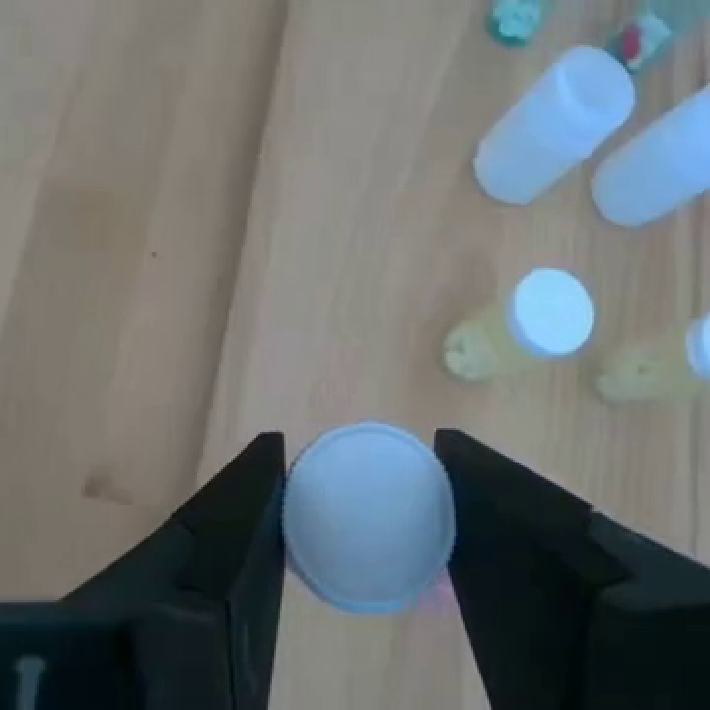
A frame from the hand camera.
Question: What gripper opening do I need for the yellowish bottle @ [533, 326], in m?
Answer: 0.023 m

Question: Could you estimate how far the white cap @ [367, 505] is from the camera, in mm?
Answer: 94 mm

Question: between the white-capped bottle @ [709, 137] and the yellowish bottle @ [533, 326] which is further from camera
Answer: the white-capped bottle

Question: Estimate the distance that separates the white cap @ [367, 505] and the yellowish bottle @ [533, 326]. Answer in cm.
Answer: 11.6 cm

